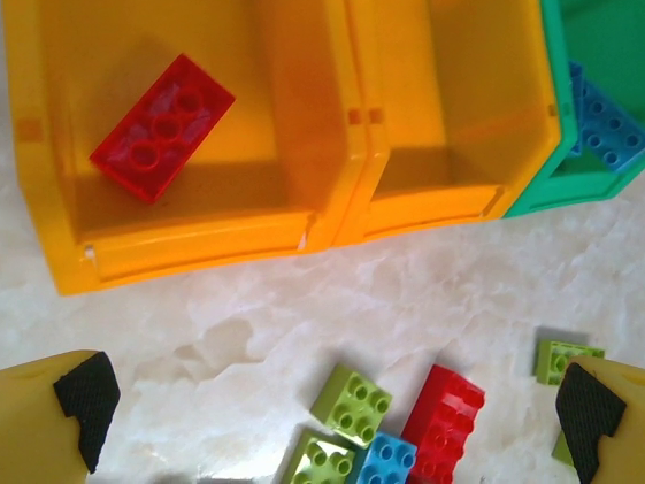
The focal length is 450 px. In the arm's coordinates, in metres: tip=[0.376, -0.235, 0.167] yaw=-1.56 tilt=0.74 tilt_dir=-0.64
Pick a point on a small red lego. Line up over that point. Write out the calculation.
Small red lego: pixel (153, 141)
Spot straight below the gripper: (188, 307)
Error right in the picture ~ -0.023 m
Error up in the picture ~ 0.075 m
Picture right, in the arm's axes = (cos(yaw), sin(yaw)) = (cos(-1.56), sin(-1.56)) = (0.011, -1.000)
Picture up, in the arm's axes = (-sin(yaw), cos(yaw)) = (1.000, 0.011)
Move = error right * picture right + error up * picture up = -0.023 * (0.011, -1.000) + 0.075 * (1.000, 0.011) = (0.075, 0.024) m
Goal = tip + move = (0.376, -0.235) + (0.075, 0.024) = (0.451, -0.211) m
Distance to move = sqrt(0.075**2 + 0.024**2) = 0.079 m
Already lined up (within 0.02 m)? 0.079 >= 0.02, so no
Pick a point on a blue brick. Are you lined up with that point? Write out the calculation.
Blue brick: pixel (386, 461)
Spot straight below the gripper: (188, 307)
Error right in the picture ~ 0.106 m
Error up in the picture ~ -0.086 m
Picture right, in the arm's axes = (cos(yaw), sin(yaw)) = (cos(-1.56), sin(-1.56)) = (0.011, -1.000)
Picture up, in the arm's axes = (-sin(yaw), cos(yaw)) = (1.000, 0.011)
Move = error right * picture right + error up * picture up = 0.106 * (0.011, -1.000) + (-0.086) * (1.000, 0.011) = (-0.085, -0.107) m
Goal = tip + move = (0.376, -0.235) + (-0.085, -0.107) = (0.291, -0.342) m
Distance to move = sqrt((-0.085)**2 + (-0.107)**2) = 0.137 m
Lined up (within 0.02 m)? 0.137 >= 0.02, so no
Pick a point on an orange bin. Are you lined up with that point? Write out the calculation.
Orange bin: pixel (445, 6)
Spot straight below the gripper: (188, 307)
Error right in the picture ~ 0.145 m
Error up in the picture ~ 0.186 m
Picture right, in the arm's axes = (cos(yaw), sin(yaw)) = (cos(-1.56), sin(-1.56)) = (0.011, -1.000)
Picture up, in the arm's axes = (-sin(yaw), cos(yaw)) = (1.000, 0.011)
Move = error right * picture right + error up * picture up = 0.145 * (0.011, -1.000) + 0.186 * (1.000, 0.011) = (0.188, -0.143) m
Goal = tip + move = (0.376, -0.235) + (0.188, -0.143) = (0.564, -0.378) m
Distance to move = sqrt(0.188**2 + (-0.143)**2) = 0.236 m
Lined up (within 0.02 m)? 0.236 >= 0.02, so no
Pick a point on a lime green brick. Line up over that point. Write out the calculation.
Lime green brick: pixel (351, 404)
Spot straight below the gripper: (188, 307)
Error right in the picture ~ 0.083 m
Error up in the picture ~ -0.053 m
Picture right, in the arm's axes = (cos(yaw), sin(yaw)) = (cos(-1.56), sin(-1.56)) = (0.011, -1.000)
Picture up, in the arm's axes = (-sin(yaw), cos(yaw)) = (1.000, 0.011)
Move = error right * picture right + error up * picture up = 0.083 * (0.011, -1.000) + (-0.053) * (1.000, 0.011) = (-0.052, -0.084) m
Goal = tip + move = (0.376, -0.235) + (-0.052, -0.084) = (0.324, -0.319) m
Distance to move = sqrt((-0.052)**2 + (-0.084)**2) = 0.099 m
Already lined up (within 0.02 m)? 0.099 >= 0.02, so no
